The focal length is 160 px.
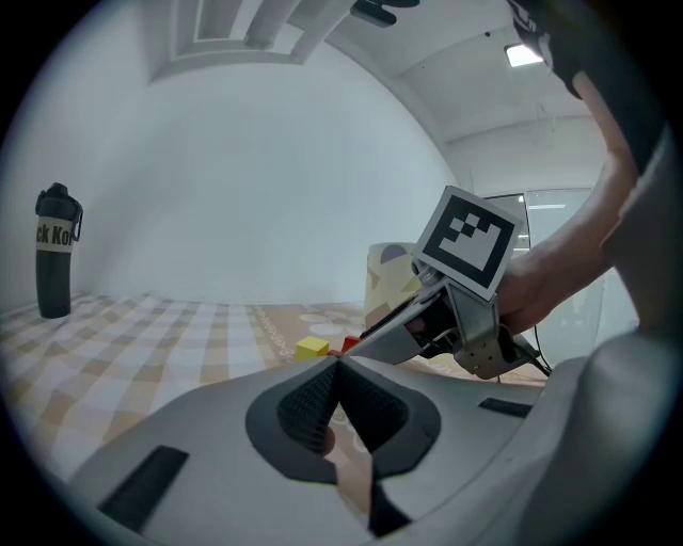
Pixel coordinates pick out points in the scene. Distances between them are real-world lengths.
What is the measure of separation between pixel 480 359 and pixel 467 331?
1.49 inches

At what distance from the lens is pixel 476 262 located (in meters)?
0.09

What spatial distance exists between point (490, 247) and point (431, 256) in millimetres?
41

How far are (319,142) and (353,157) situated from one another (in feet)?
0.62

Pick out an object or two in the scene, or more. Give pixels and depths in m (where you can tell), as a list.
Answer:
- red arch block (351, 344)
- bottle (57, 251)
- yellow cube (312, 347): 0.171 m
- container (386, 278): 0.312 m

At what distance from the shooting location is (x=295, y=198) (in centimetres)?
50.6

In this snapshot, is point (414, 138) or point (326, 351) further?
point (414, 138)

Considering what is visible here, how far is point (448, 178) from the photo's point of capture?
5.639ft

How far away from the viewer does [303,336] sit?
26.9 centimetres

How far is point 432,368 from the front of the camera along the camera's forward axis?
183 mm

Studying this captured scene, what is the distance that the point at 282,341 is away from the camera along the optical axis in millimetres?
234

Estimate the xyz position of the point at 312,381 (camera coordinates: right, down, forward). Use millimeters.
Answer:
(-15, 57, 73)

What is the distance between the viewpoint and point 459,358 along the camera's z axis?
11.3 centimetres

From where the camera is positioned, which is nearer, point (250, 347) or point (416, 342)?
point (416, 342)

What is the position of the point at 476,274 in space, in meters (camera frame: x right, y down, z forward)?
(0.087, 0.002, 0.086)

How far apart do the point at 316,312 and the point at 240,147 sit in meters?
0.56

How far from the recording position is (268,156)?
43.6 cm

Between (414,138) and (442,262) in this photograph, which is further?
(414,138)
